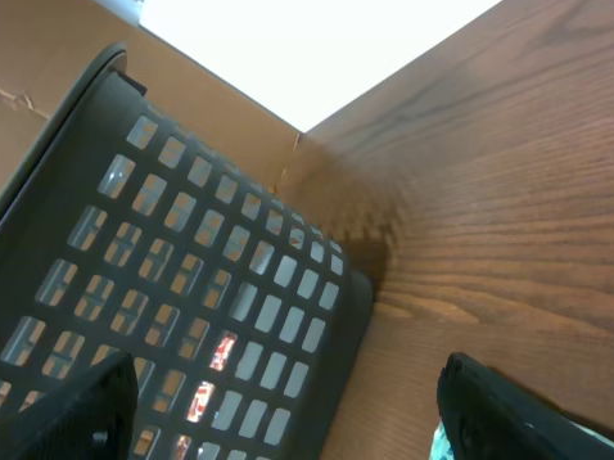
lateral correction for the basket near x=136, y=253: left
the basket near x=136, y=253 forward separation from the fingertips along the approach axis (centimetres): 15.6
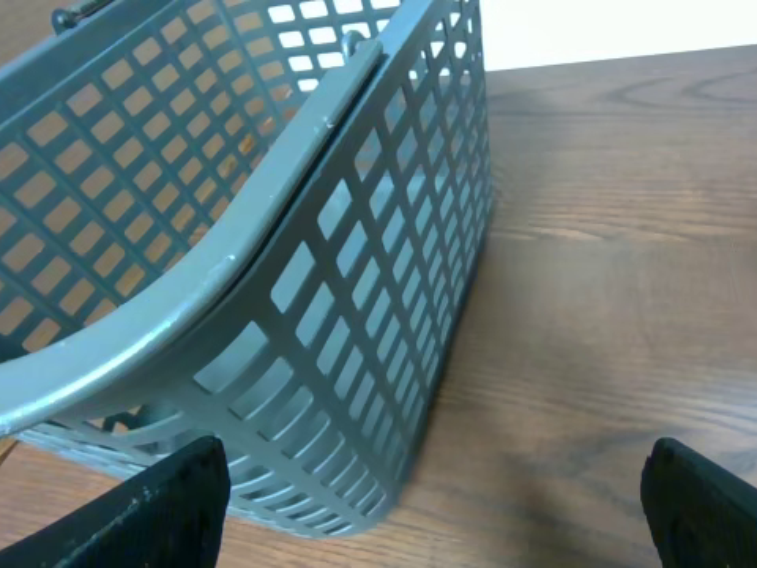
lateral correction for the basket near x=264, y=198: left
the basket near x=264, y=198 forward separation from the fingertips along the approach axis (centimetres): 6.9
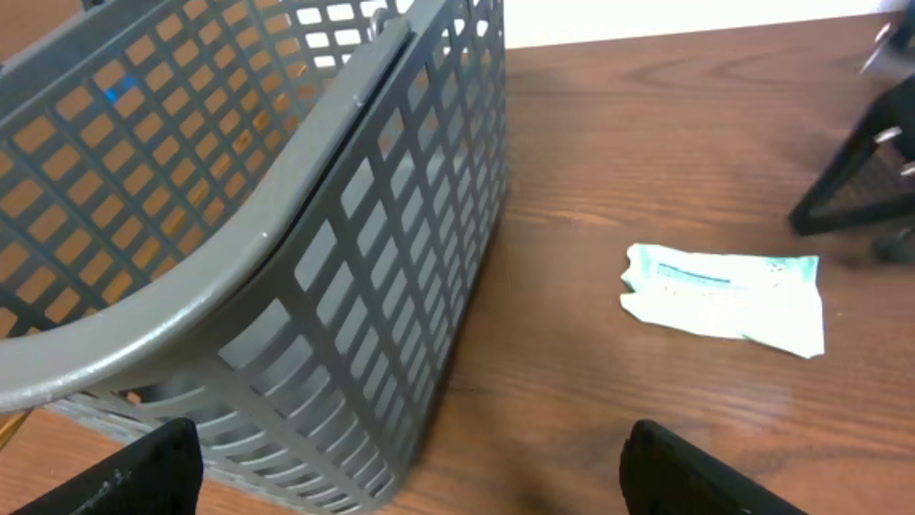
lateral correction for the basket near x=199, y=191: left
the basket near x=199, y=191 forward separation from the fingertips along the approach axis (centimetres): 37.4
